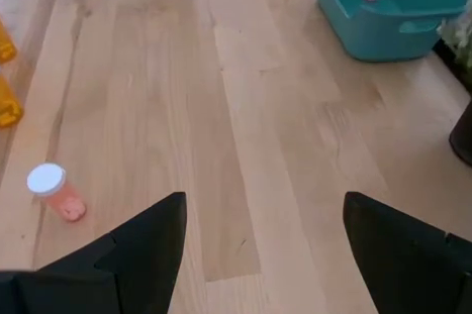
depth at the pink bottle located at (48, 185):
24.8 cm.
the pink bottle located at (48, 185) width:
2.3 cm.
